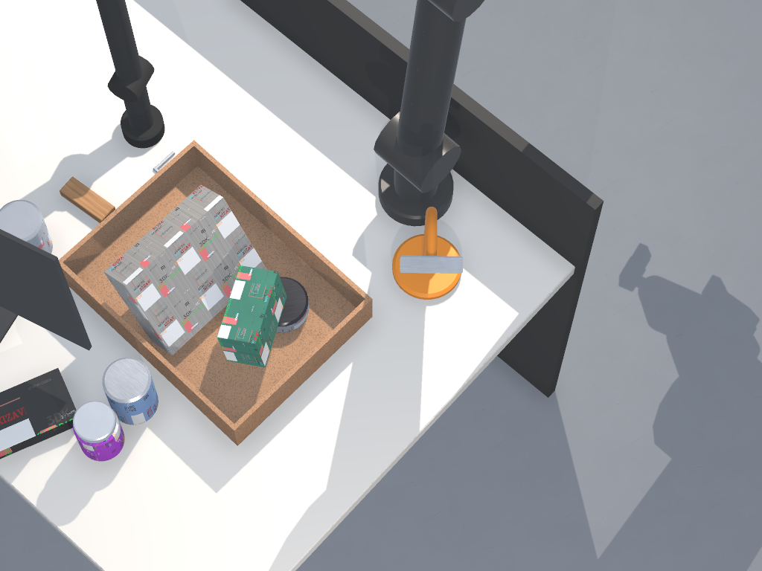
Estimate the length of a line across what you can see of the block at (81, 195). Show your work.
Physical size ≈ 9.0 cm
Endpoints: (65, 184), (108, 215)
Size in pixels = √((108 − 65)² + (215 − 184)²) = 53 px
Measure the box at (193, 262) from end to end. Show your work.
Physical size ≈ 21.6 cm
Endpoints: (134, 316), (238, 223)
Size in pixels = √((238 − 134)² + (316 − 223)²) = 140 px
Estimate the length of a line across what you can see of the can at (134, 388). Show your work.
Physical size ≈ 7.2 cm
Endpoints: (107, 398), (153, 383)
Size in pixels = √((153 − 107)² + (398 − 383)²) = 48 px
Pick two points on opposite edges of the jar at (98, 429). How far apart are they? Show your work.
Physical size ≈ 6.8 cm
Endpoints: (77, 440), (118, 421)
Size in pixels = √((118 − 77)² + (440 − 421)²) = 45 px
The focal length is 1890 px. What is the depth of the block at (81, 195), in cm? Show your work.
Depth = focal length × physical size / size in pixels = 1890 × 9.0 / 53 = 320.9 cm
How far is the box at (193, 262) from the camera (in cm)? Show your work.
Depth = focal length × physical size / size in pixels = 1890 × 21.6 / 140 = 291.6 cm
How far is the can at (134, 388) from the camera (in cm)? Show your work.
Depth = focal length × physical size / size in pixels = 1890 × 7.2 / 48 = 283.5 cm
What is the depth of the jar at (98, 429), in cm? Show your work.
Depth = focal length × physical size / size in pixels = 1890 × 6.8 / 45 = 285.6 cm
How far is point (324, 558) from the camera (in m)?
3.48
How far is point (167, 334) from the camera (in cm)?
292.6
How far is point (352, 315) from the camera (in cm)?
293.0
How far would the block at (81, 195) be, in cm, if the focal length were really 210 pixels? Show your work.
Depth = focal length × physical size / size in pixels = 210 × 9.0 / 53 = 35.7 cm
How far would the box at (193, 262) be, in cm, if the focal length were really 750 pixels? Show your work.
Depth = focal length × physical size / size in pixels = 750 × 21.6 / 140 = 115.7 cm
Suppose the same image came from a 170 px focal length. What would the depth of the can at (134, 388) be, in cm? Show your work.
Depth = focal length × physical size / size in pixels = 170 × 7.2 / 48 = 25.5 cm
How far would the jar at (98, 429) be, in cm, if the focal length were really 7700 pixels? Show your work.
Depth = focal length × physical size / size in pixels = 7700 × 6.8 / 45 = 1163.6 cm
